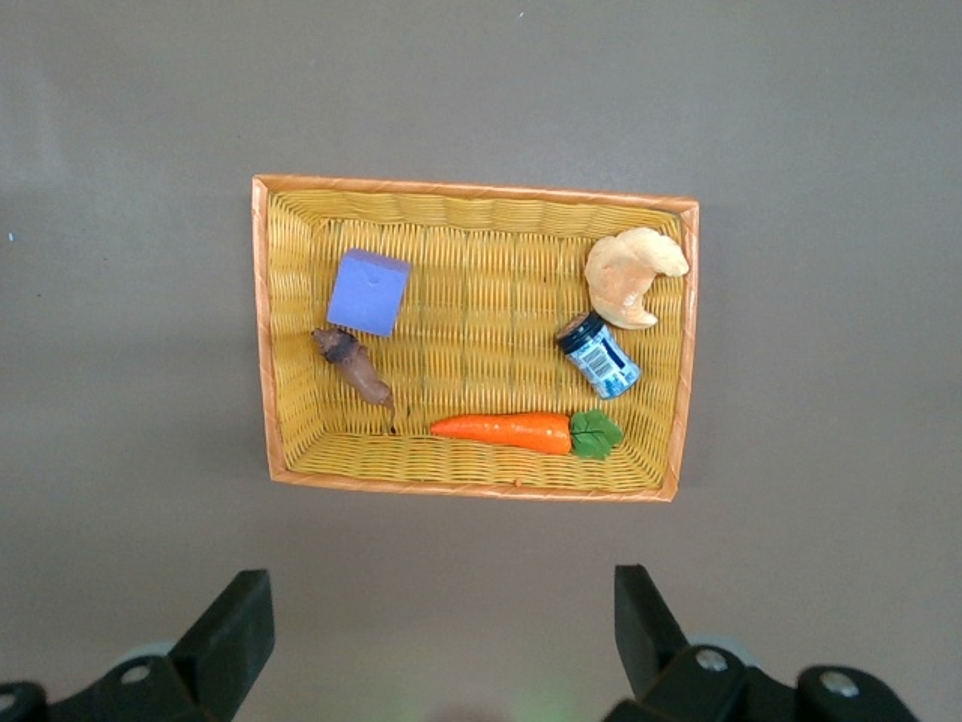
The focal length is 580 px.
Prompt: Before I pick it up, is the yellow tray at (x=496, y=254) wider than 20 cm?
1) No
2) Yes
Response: 2

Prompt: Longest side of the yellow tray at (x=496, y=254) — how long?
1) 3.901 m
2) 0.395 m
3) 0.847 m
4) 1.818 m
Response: 2

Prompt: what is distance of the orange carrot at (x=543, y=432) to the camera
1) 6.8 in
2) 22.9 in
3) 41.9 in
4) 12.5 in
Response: 2

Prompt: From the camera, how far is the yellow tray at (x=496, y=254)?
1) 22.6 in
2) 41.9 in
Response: 1

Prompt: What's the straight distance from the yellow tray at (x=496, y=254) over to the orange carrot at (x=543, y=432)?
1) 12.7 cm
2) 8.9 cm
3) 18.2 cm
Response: 3

